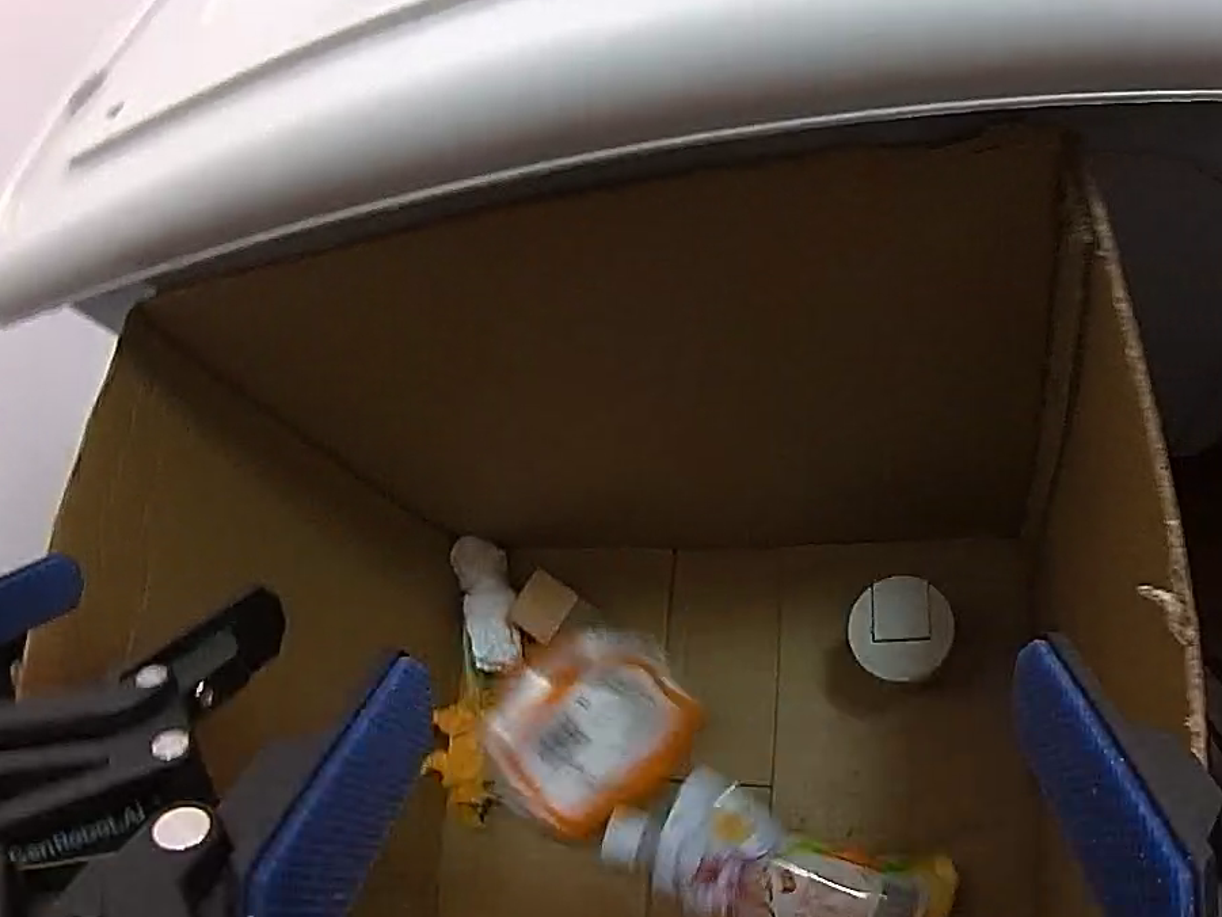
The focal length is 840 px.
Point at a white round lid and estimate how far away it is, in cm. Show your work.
Location: (901, 627)
Endpoints: (845, 630), (954, 630)
Span in the image = 954 - 845 = 109 px
Physical span: about 5.0 cm
Depth = focal length * physical span / span in the image = 840 * 5.0 / 109 = 38.5 cm
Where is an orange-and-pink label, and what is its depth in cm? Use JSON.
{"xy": [794, 876], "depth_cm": 37.1}
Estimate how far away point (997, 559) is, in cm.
43.3
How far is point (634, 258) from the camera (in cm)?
24.5
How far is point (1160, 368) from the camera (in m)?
0.318
